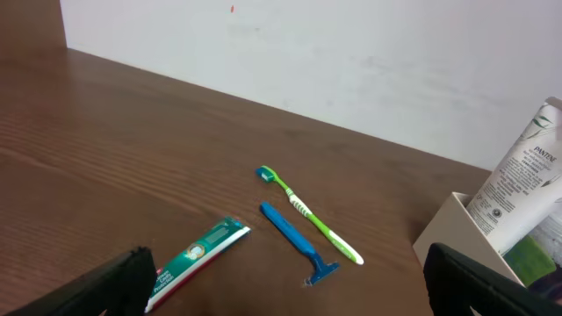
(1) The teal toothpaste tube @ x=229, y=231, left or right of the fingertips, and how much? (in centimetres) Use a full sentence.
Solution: Centering the tool tip on the teal toothpaste tube @ x=229, y=231 calls for a sideways translation of 5.5 centimetres left.
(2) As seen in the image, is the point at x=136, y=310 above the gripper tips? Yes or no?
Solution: No.
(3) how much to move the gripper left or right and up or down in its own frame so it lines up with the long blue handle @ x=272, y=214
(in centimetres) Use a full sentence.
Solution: It's 1.2 centimetres left and 13.2 centimetres down in the gripper's frame.
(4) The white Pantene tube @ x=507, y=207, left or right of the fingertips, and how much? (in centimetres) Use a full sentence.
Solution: Centering the tool tip on the white Pantene tube @ x=507, y=207 calls for a sideways translation of 20.5 centimetres right.
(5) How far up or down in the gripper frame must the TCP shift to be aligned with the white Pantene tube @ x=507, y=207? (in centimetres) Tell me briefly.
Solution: It's 8.1 centimetres down.
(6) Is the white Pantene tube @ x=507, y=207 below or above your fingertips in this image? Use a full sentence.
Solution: In the image, the white Pantene tube @ x=507, y=207 is above the fingertips.
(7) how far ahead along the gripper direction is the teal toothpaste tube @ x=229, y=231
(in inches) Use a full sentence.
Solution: Looking down the gripper's axis, the fingertips are behind the teal toothpaste tube @ x=229, y=231 by 6.3 inches.
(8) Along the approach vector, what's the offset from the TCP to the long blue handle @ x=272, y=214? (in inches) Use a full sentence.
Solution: Counting only the direction the gripper points, the long blue handle @ x=272, y=214 is ahead of the jaw tips by 7.8 inches.
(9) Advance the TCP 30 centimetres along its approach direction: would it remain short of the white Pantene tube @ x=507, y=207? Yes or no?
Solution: no
